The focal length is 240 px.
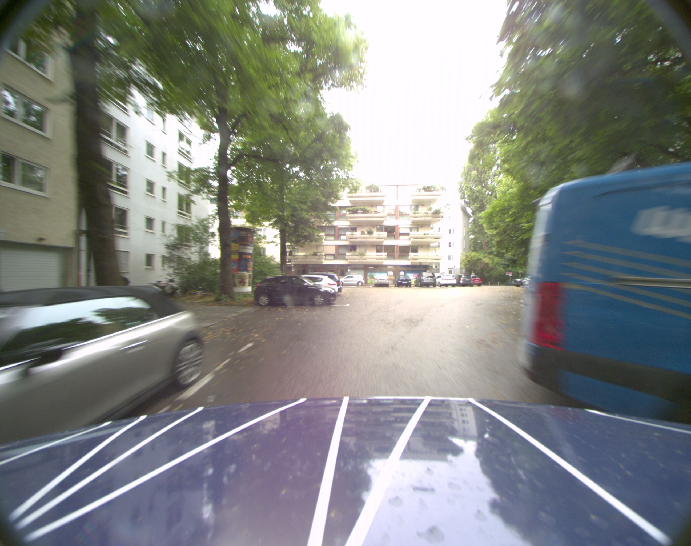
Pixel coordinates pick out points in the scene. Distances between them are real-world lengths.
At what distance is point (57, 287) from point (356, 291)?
1769cm

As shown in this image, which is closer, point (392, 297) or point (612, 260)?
point (612, 260)

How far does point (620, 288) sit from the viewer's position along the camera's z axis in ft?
5.95

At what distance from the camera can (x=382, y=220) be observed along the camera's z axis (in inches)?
1272

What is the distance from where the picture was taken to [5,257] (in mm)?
10316

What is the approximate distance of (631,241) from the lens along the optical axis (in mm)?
1819

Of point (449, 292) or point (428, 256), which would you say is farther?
point (428, 256)

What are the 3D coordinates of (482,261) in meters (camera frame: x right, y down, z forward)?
(25.92, -2.81, 46.43)

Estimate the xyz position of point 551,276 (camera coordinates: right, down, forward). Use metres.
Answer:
(1.73, 0.00, 2.05)

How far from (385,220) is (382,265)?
700 cm

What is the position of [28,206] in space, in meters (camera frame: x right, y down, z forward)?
(-14.01, -3.04, 10.69)

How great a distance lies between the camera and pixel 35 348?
258 centimetres

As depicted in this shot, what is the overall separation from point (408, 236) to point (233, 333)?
98.2 ft

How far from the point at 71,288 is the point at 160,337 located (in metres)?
15.3

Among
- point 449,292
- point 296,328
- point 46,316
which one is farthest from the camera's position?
point 449,292

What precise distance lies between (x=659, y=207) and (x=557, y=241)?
23.4 inches

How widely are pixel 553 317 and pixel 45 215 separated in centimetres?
1851

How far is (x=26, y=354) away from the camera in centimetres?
244

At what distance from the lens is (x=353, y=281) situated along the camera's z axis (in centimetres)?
3134

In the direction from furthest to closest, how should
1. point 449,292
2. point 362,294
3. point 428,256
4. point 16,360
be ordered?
point 428,256 > point 449,292 > point 362,294 > point 16,360

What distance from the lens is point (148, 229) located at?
56.7 feet

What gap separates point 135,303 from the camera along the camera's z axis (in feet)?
9.77

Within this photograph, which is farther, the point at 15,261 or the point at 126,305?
the point at 15,261
